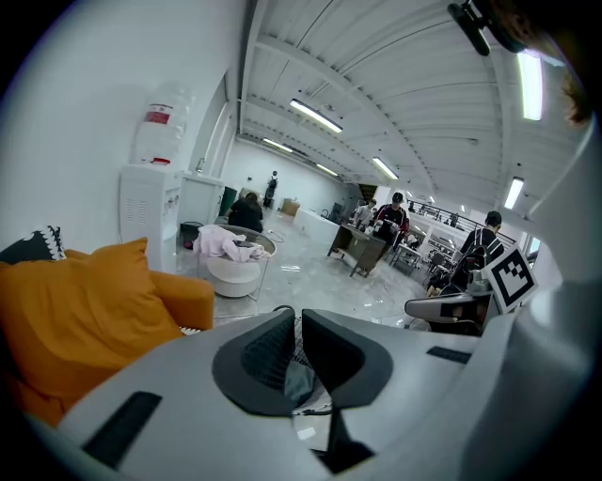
[request] Compute the depth of pixel column 290, row 179 in camera coordinates. Report lengths in m. Leave out the unit.
[reply] 4.98
[request] Pixel column 279, row 126 closer than 6.5 metres to the lens? Reply YES or NO.
[reply] YES
[request] Which one is closer to the lens, pixel column 203, row 322 or pixel column 213, row 282, in this image?
[reply] pixel column 203, row 322
[request] distance from camera to pixel column 308, row 240? Report lengths in m. Leave out the unit.
[reply] 3.37
[request] How far is pixel column 301, row 131 from where the picture was taken? Report lengths in m. Leave out the unit.
[reply] 3.59
[request] Camera distance of pixel column 300, row 126? Report lengths in m. Leave out the unit.
[reply] 2.98
